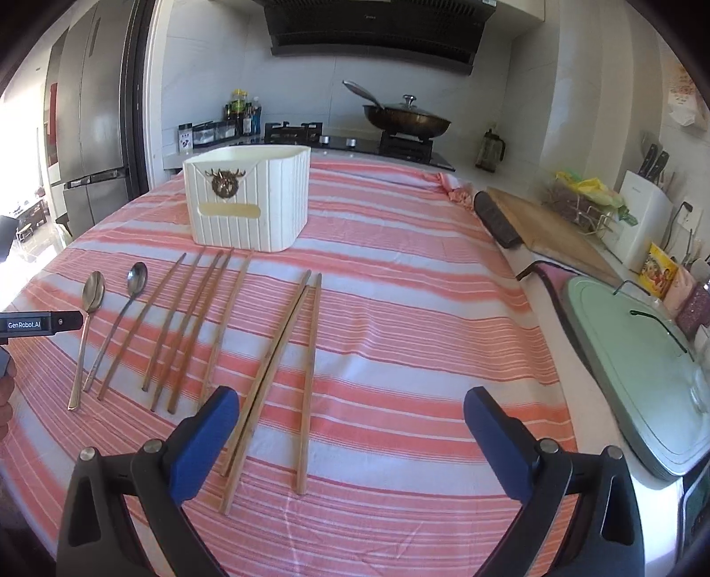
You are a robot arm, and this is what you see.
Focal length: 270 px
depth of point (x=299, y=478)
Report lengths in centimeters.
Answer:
14.5cm from the camera.
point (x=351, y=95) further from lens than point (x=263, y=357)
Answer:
yes
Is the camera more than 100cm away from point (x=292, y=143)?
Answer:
no
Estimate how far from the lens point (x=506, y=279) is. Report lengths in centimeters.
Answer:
35.2cm.
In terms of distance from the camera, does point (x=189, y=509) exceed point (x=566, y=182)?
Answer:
no
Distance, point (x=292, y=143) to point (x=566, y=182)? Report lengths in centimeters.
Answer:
Close to 88.3cm.
